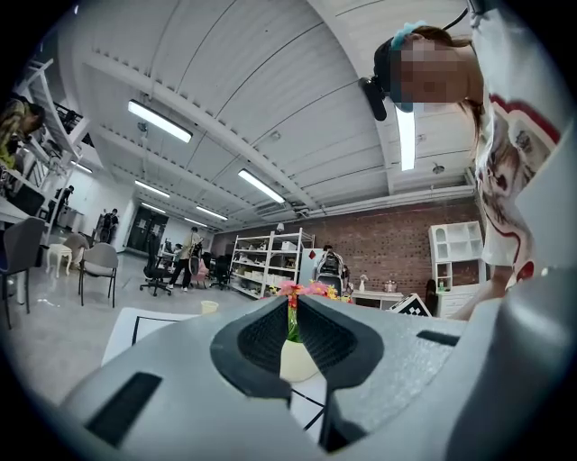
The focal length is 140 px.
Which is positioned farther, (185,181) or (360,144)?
(185,181)

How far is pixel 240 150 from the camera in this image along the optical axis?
2.079 m

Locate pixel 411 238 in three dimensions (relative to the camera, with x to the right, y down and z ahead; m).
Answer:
(2.478, 0.203, 2.239)

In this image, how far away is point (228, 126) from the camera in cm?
178.3

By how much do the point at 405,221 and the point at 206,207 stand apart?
654.3 cm

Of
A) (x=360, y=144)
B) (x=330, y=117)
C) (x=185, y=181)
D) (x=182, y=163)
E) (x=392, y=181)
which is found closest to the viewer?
(x=330, y=117)

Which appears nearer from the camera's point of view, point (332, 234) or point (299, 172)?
point (299, 172)

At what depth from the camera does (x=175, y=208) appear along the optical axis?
185.00 inches

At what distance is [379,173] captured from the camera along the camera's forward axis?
2.301m

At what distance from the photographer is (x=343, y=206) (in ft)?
10.061

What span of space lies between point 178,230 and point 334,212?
239.88 inches

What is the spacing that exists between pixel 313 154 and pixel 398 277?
2.871 metres

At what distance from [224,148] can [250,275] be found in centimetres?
344.1

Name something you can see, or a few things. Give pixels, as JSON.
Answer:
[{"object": "pot", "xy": [297, 360]}]

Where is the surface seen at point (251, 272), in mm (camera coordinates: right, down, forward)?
(-1165, 1354, 3975)

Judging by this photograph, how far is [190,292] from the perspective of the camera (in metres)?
2.805

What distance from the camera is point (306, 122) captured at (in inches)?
64.85

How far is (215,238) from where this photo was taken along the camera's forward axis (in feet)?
20.691
